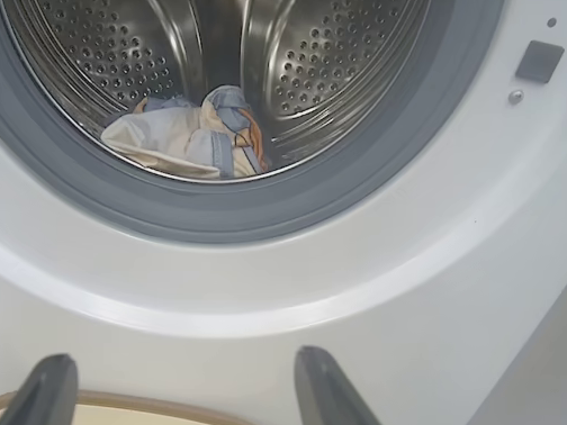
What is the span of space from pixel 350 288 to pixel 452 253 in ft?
0.24

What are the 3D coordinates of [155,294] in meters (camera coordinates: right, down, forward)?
(-0.096, 0.061, 0.403)

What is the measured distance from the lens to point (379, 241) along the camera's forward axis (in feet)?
1.30

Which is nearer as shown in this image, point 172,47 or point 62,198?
point 62,198

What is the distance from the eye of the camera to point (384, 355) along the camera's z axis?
17.01 inches

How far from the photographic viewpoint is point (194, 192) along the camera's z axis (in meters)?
0.40

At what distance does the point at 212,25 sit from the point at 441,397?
18.20 inches

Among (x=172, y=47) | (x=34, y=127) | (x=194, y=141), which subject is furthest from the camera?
(x=172, y=47)

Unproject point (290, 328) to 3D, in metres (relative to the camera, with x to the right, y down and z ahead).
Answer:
(0.005, 0.088, 0.413)

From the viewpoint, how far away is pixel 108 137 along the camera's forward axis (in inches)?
17.07

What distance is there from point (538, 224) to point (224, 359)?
237mm

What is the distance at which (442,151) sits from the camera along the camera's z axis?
36.8cm

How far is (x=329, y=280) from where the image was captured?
16.12 inches

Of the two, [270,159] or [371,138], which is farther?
[270,159]

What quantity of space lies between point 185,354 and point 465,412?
0.797ft

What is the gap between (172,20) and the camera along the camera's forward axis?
0.64m

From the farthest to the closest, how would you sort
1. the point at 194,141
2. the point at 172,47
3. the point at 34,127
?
the point at 172,47 > the point at 194,141 > the point at 34,127

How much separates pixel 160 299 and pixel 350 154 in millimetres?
173

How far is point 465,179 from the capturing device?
0.38 m

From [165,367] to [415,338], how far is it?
19.3 centimetres

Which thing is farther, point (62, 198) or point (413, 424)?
point (413, 424)

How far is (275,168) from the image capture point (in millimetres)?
433

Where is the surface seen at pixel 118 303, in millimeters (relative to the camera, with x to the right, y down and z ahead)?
(-124, 69, 402)
